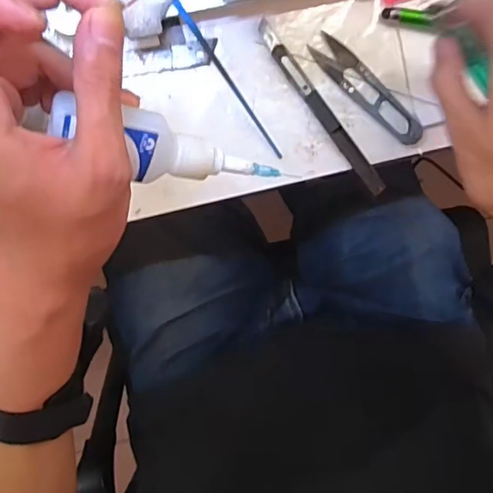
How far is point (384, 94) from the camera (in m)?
0.359
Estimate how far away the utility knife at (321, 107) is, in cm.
36.0
